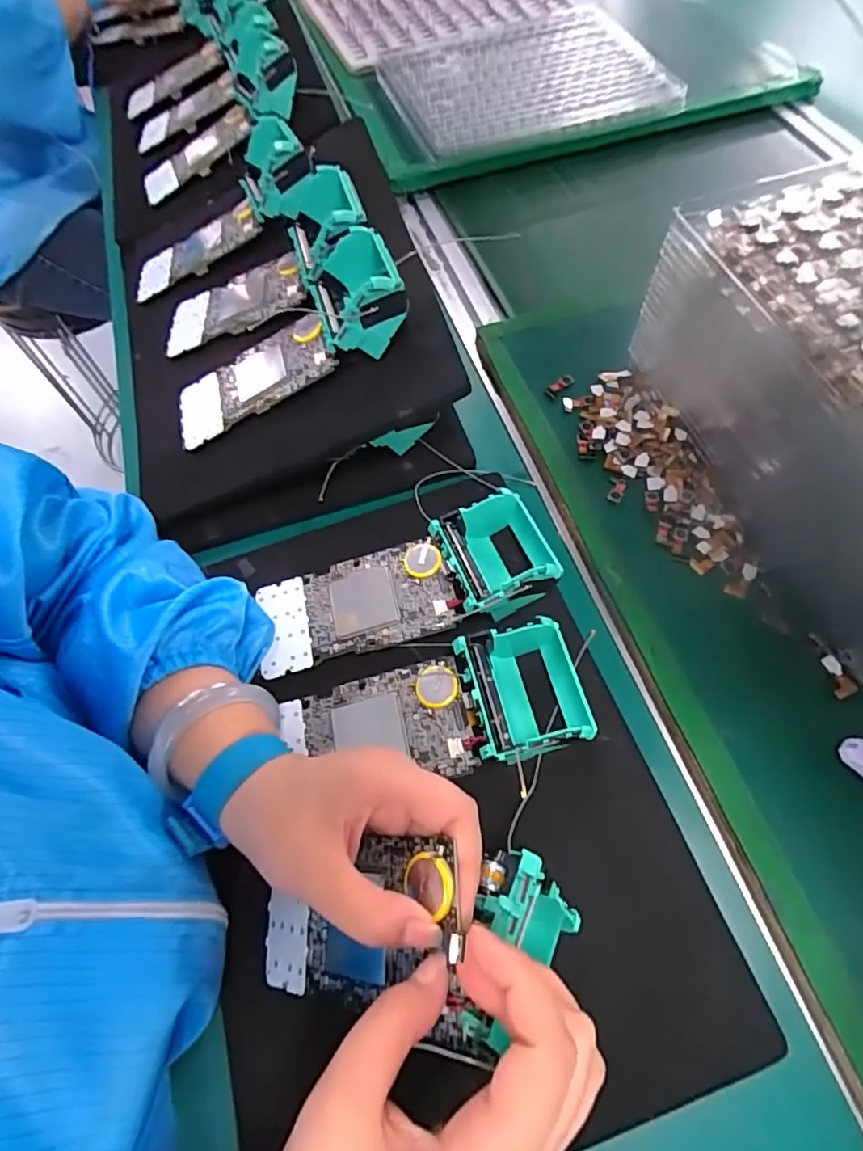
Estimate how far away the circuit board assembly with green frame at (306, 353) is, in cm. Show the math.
Edge pixels: (183, 447), (388, 251)
True size ~ 20.1 cm
Size in the image = sqrt((388 - 183)**2 + (447 - 251)**2) = 284 px
Focal length ~ 540 px
Distance = focal length * true size / size in the image = 540 * 20.1 / 284 = 38.2 cm
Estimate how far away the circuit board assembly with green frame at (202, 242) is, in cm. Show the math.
Edge pixels: (286, 124), (142, 303)
True size ~ 19.5 cm
Size in the image = sqrt((286 - 142)**2 + (303 - 124)**2) = 230 px
Distance = focal length * true size / size in the image = 540 * 19.5 / 230 = 45.8 cm
